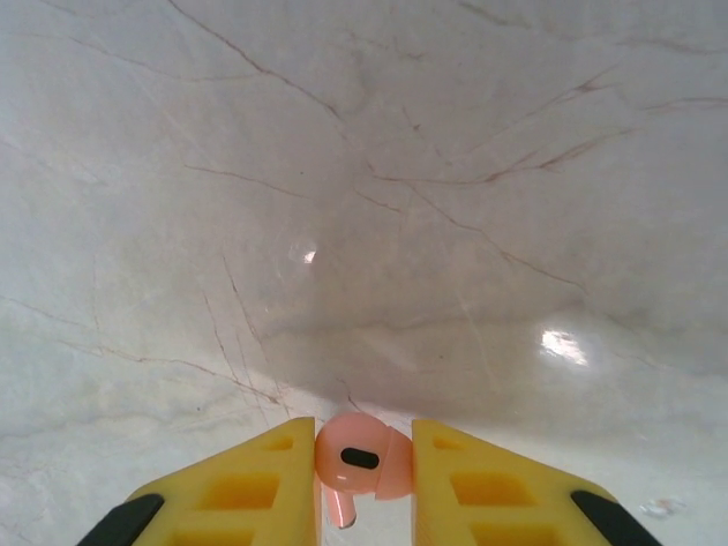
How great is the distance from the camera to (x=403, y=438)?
0.290 feet

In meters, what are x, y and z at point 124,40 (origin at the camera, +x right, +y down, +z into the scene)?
(-0.042, -0.041, 0.078)

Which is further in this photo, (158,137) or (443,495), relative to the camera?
(158,137)

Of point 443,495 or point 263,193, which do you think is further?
point 263,193

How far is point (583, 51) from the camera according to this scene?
6.5 centimetres

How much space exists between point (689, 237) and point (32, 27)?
119 millimetres

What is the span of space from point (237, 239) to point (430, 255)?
0.038m

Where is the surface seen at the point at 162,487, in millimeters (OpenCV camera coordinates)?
(-29, 31, 65)

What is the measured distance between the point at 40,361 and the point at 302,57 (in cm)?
10.7

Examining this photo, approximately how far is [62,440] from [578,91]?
158 mm

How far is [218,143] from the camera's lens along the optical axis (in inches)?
3.25

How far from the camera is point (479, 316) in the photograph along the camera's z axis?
0.285 ft

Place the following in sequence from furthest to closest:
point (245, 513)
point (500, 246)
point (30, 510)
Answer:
point (30, 510)
point (500, 246)
point (245, 513)

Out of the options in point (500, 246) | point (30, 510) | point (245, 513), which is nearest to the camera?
point (245, 513)

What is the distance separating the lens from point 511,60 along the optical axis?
0.222 feet

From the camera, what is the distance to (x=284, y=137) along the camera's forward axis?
8.0 cm

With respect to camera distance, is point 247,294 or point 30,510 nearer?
point 247,294

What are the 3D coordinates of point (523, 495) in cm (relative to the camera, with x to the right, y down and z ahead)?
(2.3, 3.3, 6.6)

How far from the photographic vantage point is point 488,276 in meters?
0.083

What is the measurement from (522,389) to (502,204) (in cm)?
3.9

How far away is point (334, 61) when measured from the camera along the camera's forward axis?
0.073 metres

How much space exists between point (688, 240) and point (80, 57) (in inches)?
4.31

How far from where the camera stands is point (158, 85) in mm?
80
